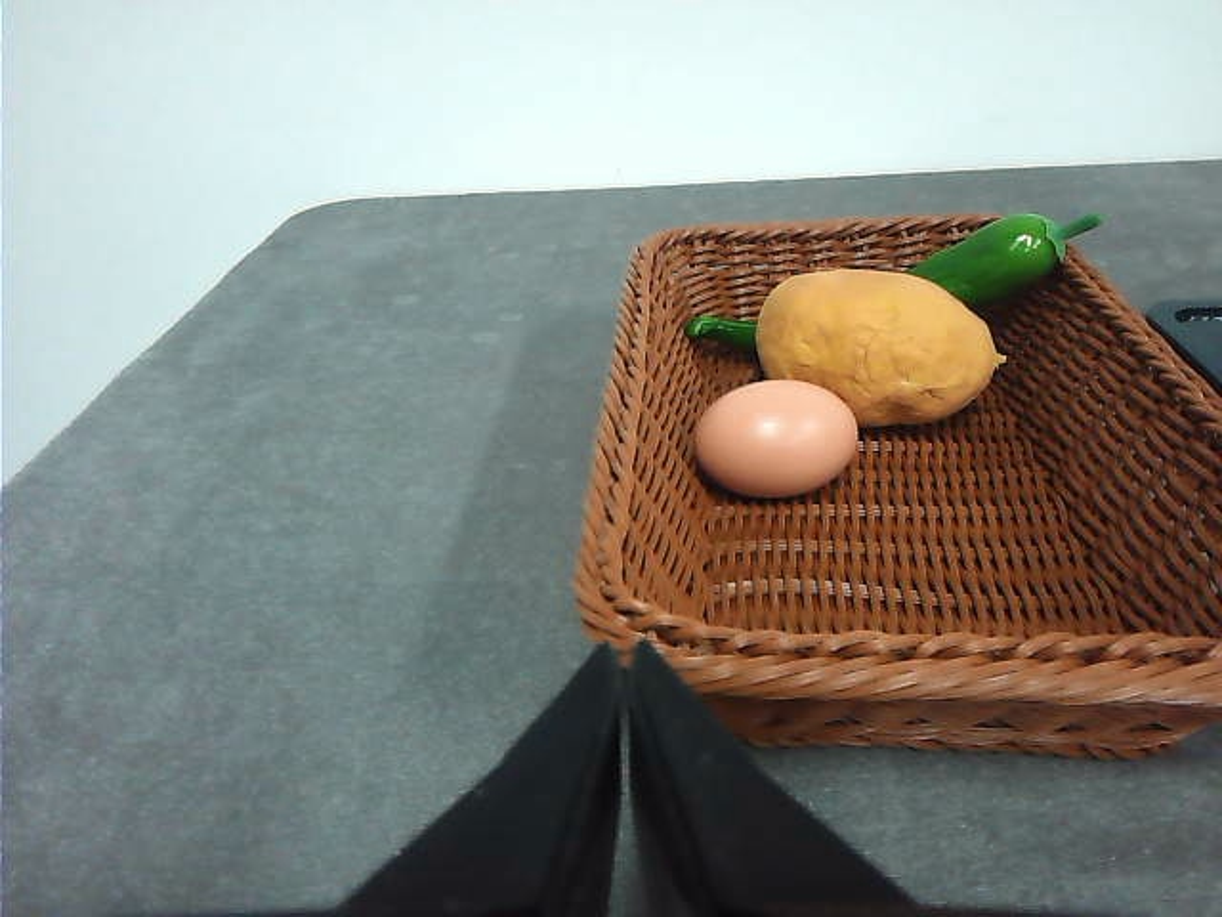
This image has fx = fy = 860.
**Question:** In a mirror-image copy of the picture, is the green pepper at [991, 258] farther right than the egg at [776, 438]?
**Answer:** no

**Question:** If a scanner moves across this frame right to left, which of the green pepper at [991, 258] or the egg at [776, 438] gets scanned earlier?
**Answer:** the green pepper

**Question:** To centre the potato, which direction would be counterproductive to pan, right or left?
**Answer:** left

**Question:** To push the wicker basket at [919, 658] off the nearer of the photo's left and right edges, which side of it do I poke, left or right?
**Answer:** left

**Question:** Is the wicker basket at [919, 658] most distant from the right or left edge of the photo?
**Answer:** left

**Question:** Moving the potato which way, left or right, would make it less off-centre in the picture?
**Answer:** left

